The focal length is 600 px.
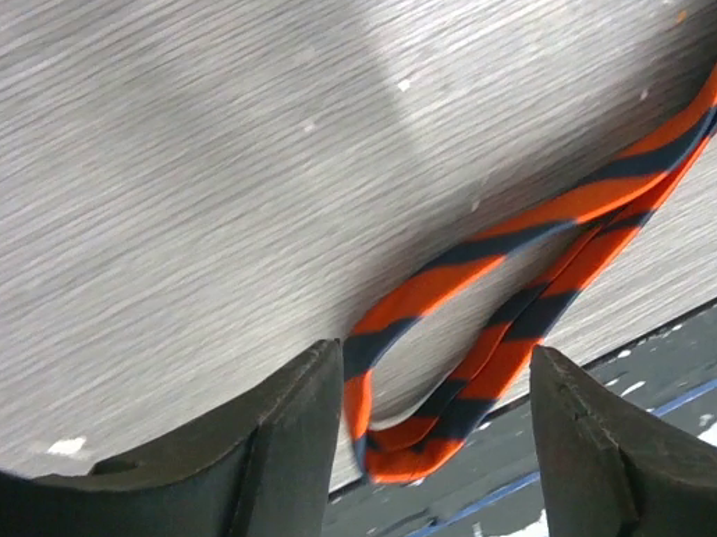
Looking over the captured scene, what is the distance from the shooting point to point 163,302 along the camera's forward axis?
9.12 inches

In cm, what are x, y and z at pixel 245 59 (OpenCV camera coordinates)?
(-3.3, -6.4, 19.0)

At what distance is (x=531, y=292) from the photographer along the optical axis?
0.831 ft

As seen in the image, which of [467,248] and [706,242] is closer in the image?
[467,248]

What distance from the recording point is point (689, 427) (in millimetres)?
337

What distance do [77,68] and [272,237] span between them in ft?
0.256

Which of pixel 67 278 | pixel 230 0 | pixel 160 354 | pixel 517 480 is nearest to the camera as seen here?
pixel 230 0

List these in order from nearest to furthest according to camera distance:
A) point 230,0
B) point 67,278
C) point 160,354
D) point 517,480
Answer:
point 230,0
point 67,278
point 160,354
point 517,480

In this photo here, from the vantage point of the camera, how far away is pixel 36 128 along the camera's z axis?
192mm

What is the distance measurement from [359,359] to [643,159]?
135 millimetres

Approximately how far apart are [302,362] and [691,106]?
0.593 feet

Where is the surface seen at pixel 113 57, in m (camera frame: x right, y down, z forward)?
(-0.069, -0.061, 0.185)

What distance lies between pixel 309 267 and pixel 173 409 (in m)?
0.086

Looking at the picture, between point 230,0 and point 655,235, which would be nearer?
point 230,0

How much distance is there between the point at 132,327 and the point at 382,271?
0.311 feet

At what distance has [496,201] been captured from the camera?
0.233 meters

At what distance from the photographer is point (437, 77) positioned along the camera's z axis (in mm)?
203

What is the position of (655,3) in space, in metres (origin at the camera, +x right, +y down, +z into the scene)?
(0.104, -0.094, 0.200)

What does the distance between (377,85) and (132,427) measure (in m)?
0.172

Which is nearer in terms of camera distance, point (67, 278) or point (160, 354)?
point (67, 278)

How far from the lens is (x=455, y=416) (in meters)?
0.261

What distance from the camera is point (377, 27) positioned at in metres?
0.191

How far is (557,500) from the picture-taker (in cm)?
10.3
